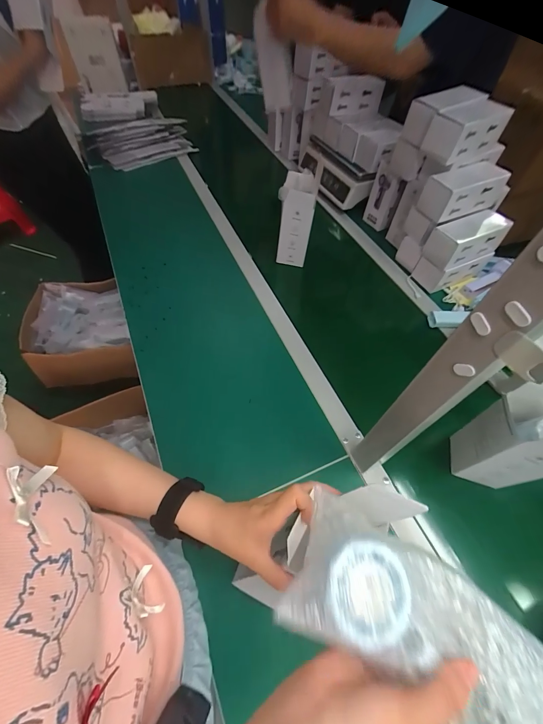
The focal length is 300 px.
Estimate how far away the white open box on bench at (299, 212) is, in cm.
75.1
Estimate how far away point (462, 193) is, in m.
0.657
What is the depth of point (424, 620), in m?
0.186
